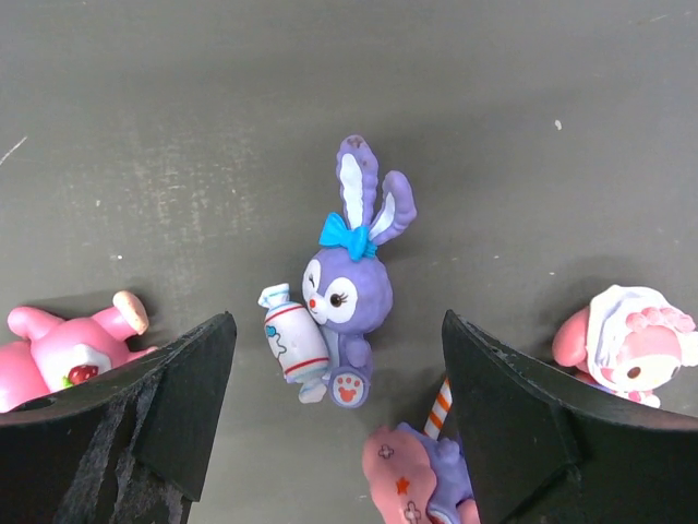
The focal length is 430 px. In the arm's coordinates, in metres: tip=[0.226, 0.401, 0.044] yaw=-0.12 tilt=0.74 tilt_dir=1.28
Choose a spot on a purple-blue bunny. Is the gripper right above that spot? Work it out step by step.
Purple-blue bunny: pixel (347, 289)
Going straight down, the gripper lands at: (338, 323)
Gap right in the image ≈ 0.002 m
Gap up in the image ≈ 0.013 m
Image right, in the arm's axes = (cos(yaw), sin(yaw)) = (cos(-0.12), sin(-0.12)) = (0.993, -0.120)
Image up, in the arm's axes = (-sin(yaw), cos(yaw)) = (0.120, 0.993)
Move = gap right × image right + gap up × image up = 0.002 × (0.993, -0.120) + 0.013 × (0.120, 0.993) = (0.004, 0.013) m
Goal = tip + move = (0.226, 0.401) + (0.004, 0.013) = (0.230, 0.414) m
Length of the move = √(0.004² + 0.013²) = 0.014 m
Lined up (within 0.02 m)? 0.014 < 0.02, so yes
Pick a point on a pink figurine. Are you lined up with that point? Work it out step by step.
Pink figurine: pixel (628, 343)
Going straight down, the gripper lands at: (338, 323)
Gap right in the image ≈ 0.108 m
Gap up in the image ≈ -0.009 m
Image right, in the arm's axes = (cos(yaw), sin(yaw)) = (cos(-0.12), sin(-0.12)) = (0.993, -0.120)
Image up, in the arm's axes = (-sin(yaw), cos(yaw)) = (0.120, 0.993)
Move = gap right × image right + gap up × image up = 0.108 × (0.993, -0.120) + (-0.009) × (0.120, 0.993) = (0.106, -0.022) m
Goal = tip + move = (0.226, 0.401) + (0.106, -0.022) = (0.332, 0.379) m
Length of the move = √(0.106² + (-0.022)²) = 0.108 m
Lined up (within 0.02 m)? 0.108 ≥ 0.02, so no
